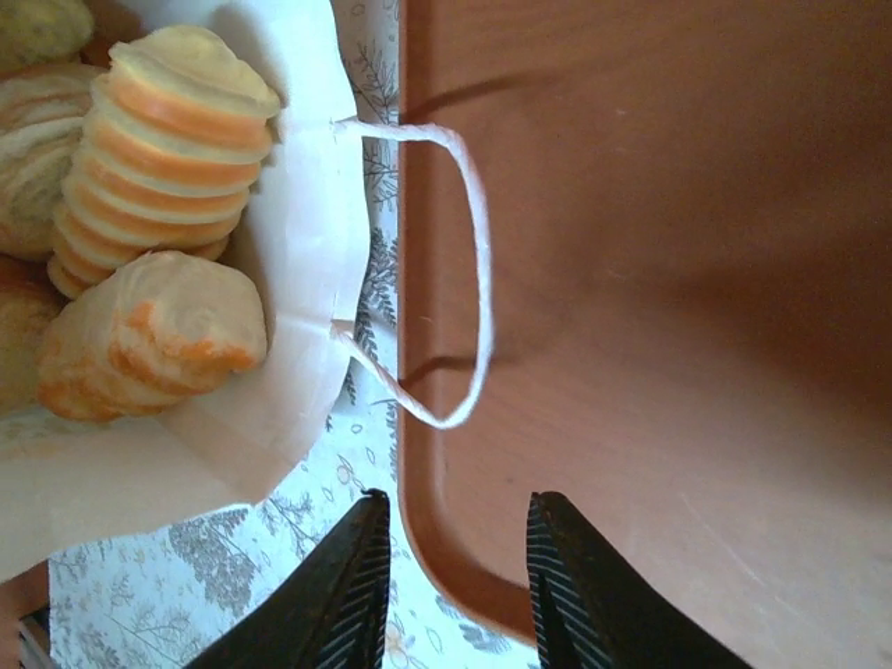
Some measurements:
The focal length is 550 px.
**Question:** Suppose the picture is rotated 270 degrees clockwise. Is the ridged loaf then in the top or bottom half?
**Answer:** bottom

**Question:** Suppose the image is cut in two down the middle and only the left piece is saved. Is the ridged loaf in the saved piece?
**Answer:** yes

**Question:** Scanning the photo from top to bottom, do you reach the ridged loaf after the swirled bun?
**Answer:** no

